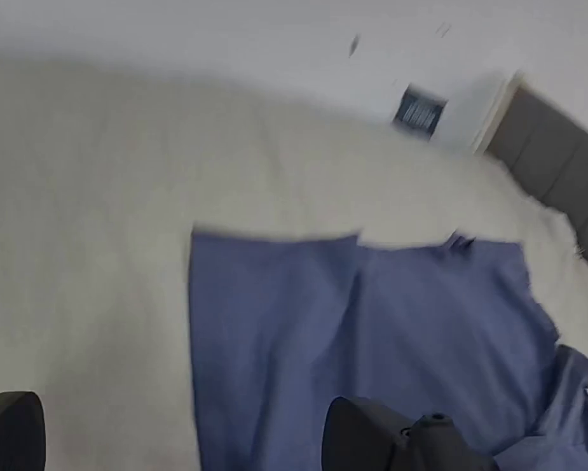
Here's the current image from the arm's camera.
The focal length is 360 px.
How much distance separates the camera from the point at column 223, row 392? 0.264 meters
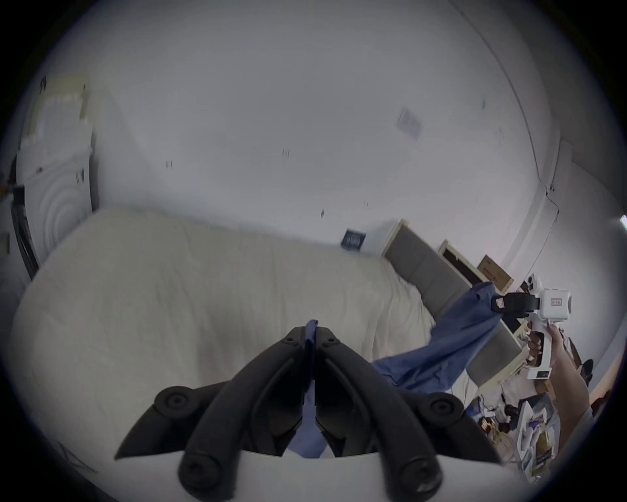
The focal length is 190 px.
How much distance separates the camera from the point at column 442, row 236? 1.617 meters
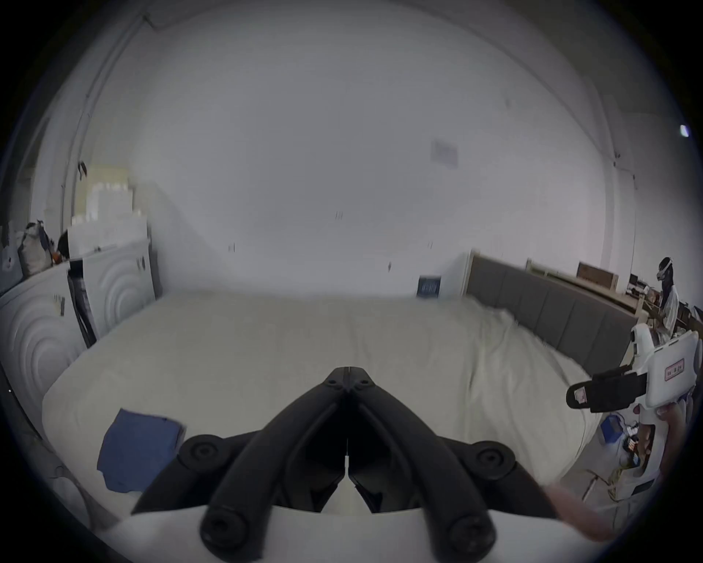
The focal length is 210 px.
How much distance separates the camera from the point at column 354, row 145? 1.042 meters
